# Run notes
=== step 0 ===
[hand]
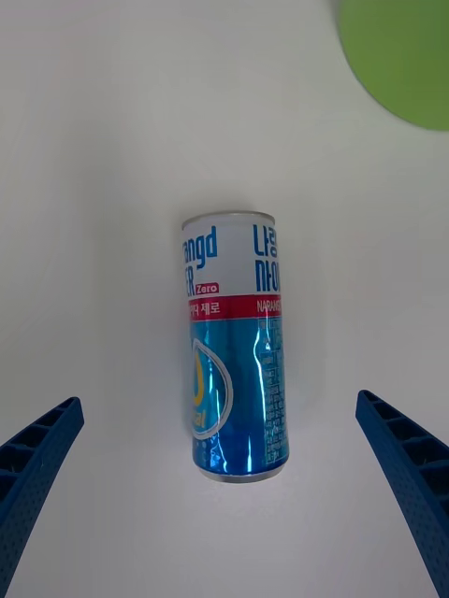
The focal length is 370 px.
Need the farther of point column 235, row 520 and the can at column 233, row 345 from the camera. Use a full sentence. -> Checking point column 235, row 520 against the can at column 233, row 345, the farther from the camera turns out to be point column 235, row 520.
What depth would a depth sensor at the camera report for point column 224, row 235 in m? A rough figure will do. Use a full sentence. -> The distance from the camera to point column 224, row 235 is 0.18m.
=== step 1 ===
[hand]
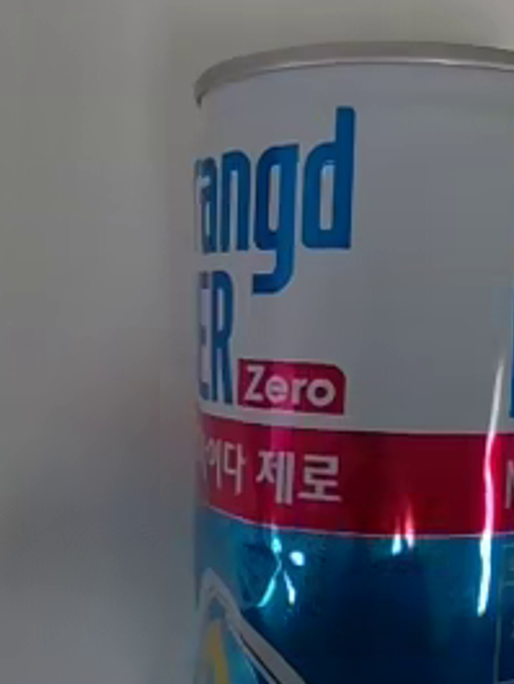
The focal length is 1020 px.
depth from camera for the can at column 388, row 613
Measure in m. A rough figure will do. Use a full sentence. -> The distance between the lens and the can at column 388, row 613 is 0.11m.
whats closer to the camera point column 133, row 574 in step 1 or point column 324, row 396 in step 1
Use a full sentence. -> In the comparison between point column 133, row 574 in step 1 and point column 324, row 396 in step 1, the closer to the camera is point column 324, row 396 in step 1.
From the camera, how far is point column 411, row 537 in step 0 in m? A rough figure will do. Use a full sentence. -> Point column 411, row 537 in step 0 has a depth from the camera of 0.22m.
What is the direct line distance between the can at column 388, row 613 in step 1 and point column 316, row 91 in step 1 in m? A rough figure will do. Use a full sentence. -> The straight-line distance between the can at column 388, row 613 in step 1 and point column 316, row 91 in step 1 is 0.06m.
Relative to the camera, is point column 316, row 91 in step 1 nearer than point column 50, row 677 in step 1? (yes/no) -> Yes.
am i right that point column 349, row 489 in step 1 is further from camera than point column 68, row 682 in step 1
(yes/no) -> No.
